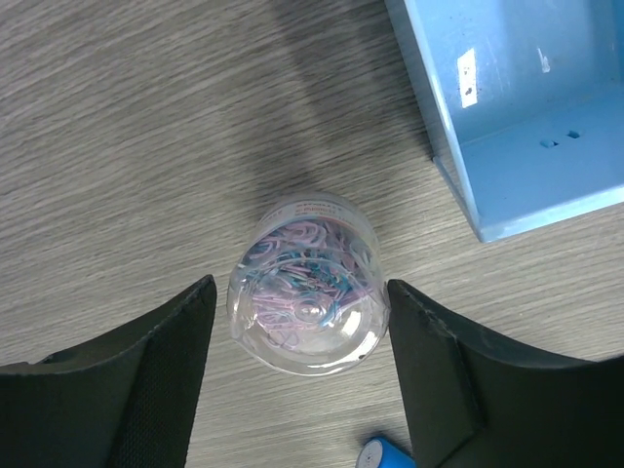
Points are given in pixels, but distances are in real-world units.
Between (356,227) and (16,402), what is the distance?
11.4 centimetres

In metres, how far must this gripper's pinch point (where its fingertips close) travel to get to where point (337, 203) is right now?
0.035

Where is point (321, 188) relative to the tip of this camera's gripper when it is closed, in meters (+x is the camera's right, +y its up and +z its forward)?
(0.007, 0.039, 0.021)

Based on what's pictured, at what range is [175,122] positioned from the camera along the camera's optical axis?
0.163 metres

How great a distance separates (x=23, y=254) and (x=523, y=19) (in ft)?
0.815

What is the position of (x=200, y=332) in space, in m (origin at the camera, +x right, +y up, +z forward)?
(-0.036, -0.031, 0.124)

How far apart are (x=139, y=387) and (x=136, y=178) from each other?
0.398ft

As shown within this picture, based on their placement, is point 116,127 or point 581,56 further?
point 116,127

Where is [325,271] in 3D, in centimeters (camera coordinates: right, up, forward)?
(0.4, -1.2, 12.9)

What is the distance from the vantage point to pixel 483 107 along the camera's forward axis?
0.487 ft

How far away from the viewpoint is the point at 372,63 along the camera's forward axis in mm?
148

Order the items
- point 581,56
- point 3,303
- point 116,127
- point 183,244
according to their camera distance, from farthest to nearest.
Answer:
point 3,303 → point 183,244 → point 116,127 → point 581,56

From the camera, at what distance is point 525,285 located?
0.594 feet

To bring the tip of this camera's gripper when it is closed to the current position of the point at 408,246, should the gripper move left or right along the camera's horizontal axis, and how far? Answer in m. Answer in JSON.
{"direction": "right", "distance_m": 0.048}

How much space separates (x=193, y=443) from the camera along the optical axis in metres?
0.244

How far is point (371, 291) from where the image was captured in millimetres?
131

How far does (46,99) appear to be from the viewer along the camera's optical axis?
0.536 ft

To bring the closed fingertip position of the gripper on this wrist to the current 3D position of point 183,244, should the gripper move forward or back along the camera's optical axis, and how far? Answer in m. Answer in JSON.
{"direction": "forward", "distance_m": 0.037}

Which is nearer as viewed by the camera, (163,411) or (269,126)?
(163,411)

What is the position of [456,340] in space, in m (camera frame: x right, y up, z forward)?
(0.031, -0.023, 0.083)

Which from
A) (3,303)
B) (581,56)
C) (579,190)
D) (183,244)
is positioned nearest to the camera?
(579,190)

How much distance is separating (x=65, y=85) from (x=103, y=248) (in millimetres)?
76

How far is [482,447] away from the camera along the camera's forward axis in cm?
7.2

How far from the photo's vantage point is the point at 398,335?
127mm

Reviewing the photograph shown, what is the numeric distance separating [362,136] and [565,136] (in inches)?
2.85

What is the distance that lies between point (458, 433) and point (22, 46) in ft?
0.674

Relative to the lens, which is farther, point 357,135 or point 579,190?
point 357,135
